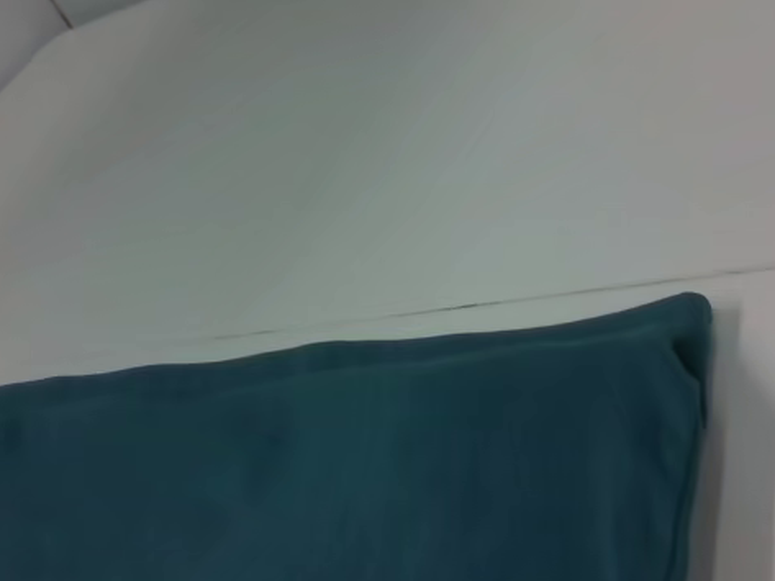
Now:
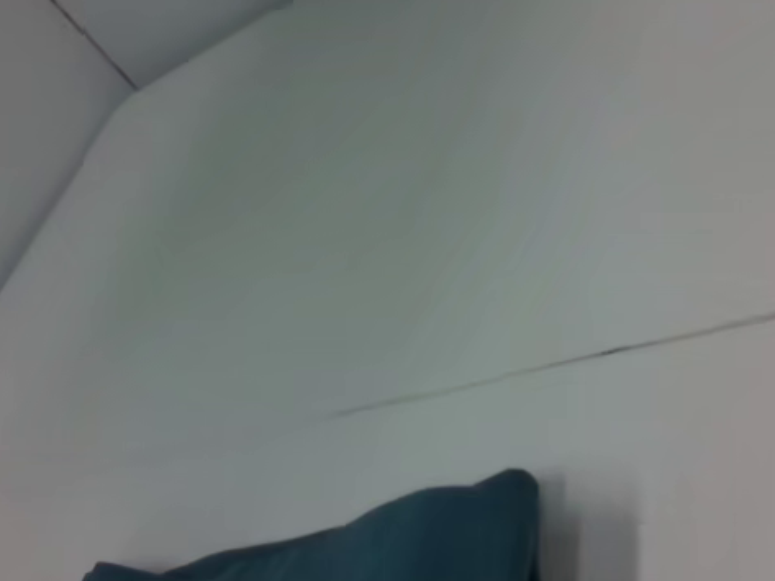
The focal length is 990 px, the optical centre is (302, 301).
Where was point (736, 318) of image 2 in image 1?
[567, 291]
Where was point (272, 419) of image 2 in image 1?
[143, 341]
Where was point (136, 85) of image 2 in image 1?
[71, 24]
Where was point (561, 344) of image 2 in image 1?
[416, 299]
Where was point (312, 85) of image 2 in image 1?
[240, 48]
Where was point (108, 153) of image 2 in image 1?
[32, 84]
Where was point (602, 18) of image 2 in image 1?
[511, 24]
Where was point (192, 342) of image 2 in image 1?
[80, 266]
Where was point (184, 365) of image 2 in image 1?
[68, 286]
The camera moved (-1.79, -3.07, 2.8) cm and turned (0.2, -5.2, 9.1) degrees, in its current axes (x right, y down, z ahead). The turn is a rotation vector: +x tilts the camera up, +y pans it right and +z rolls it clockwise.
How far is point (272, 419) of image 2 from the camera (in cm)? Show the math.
In image 1: (143, 341)
Lens distortion: small
Without the rotation = (143, 341) rotated by (-0.2, 5.2, -9.1) degrees = (242, 361)
Parallax in y = 361 − 419 = -58 px
Pixels from centre = 361 − 301 = 60 px
Depth = (focal length × move down − pixels from centre × move ahead) / parallax = (990 × (-3.07) − 60 × 2.8) / (-58) = (-3039.3 − 168) / (-58) = -3207.3 / (-58) = 55.3 cm
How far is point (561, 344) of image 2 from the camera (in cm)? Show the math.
In image 1: (416, 299)
Lens distortion: small
Without the rotation = (416, 299) rotated by (-0.2, 5.2, -9.1) degrees = (506, 277)
Parallax in y = 277 − 344 = -67 px
Pixels from centre = 277 − 301 = -24 px
Depth = (focal length × move down − pixels from centre × move ahead) / parallax = (990 × (-3.07) − (-24) × 2.8) / (-67) = (-3039.3 − (-67.2)) / (-67) = -2972.1 / (-67) = 44.4 cm
